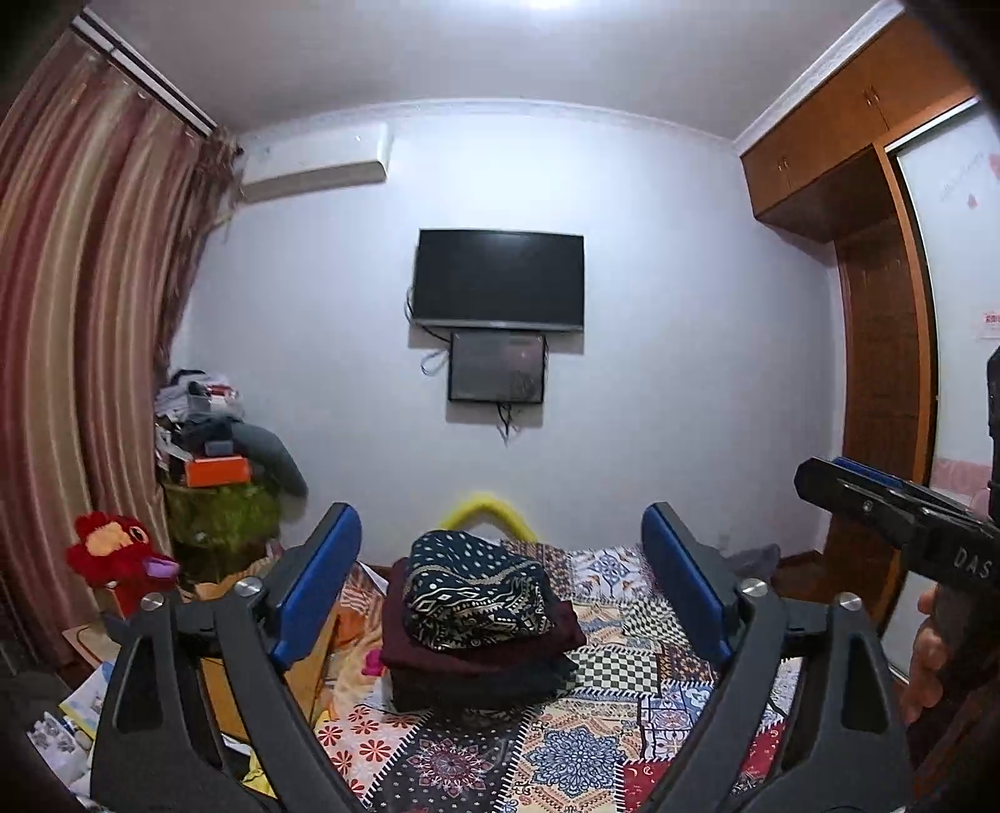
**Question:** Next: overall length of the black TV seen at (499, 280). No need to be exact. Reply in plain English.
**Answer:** I'd say 2 feet.

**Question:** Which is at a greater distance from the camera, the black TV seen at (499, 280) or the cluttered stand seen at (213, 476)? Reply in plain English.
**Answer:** The more distant is the black TV.

